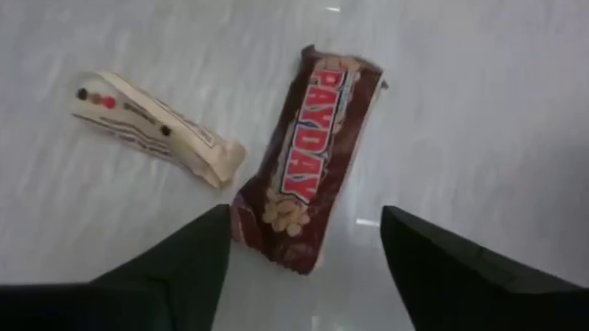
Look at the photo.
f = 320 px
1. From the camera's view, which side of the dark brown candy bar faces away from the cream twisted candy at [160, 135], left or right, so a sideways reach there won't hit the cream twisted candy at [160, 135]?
right
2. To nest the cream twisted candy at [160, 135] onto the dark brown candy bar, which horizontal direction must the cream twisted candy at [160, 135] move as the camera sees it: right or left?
right
